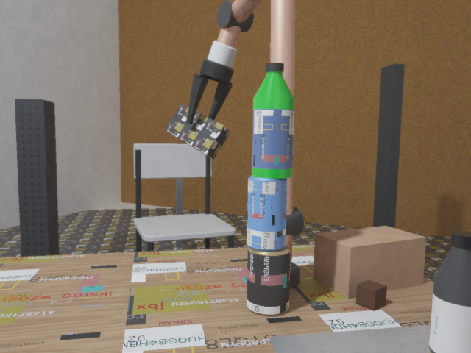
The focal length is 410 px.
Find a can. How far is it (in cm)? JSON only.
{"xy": [266, 213], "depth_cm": 66.8}
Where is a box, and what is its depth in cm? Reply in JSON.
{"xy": [198, 132], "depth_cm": 105.9}
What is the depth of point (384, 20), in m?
3.79
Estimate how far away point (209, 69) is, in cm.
100.8
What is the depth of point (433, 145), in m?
3.72
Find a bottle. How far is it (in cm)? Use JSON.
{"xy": [273, 126], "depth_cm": 65.6}
